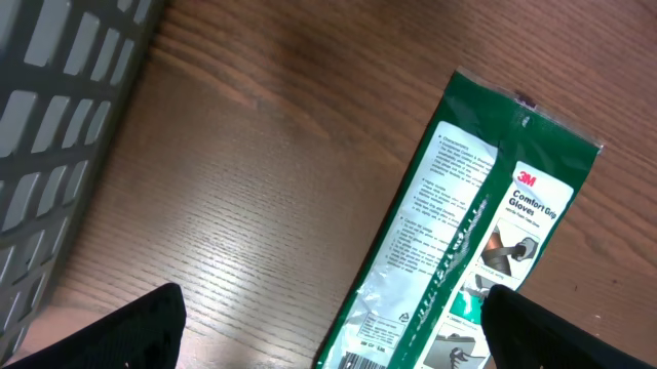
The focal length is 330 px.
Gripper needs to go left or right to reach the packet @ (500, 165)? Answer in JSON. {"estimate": "right"}
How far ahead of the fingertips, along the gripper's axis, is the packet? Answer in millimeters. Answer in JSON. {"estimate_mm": 169}
